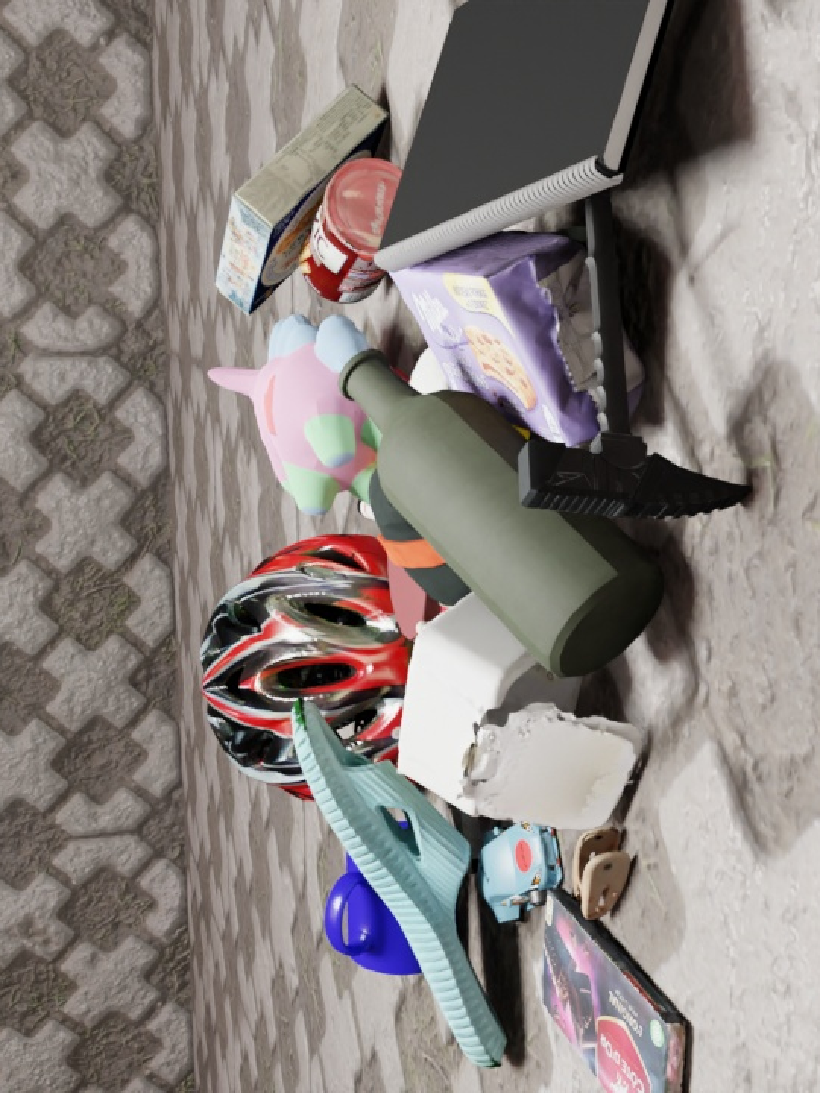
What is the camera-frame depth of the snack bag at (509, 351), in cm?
71.5
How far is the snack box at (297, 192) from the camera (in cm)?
109.8
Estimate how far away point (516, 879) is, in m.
0.84
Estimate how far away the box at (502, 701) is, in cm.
71.5
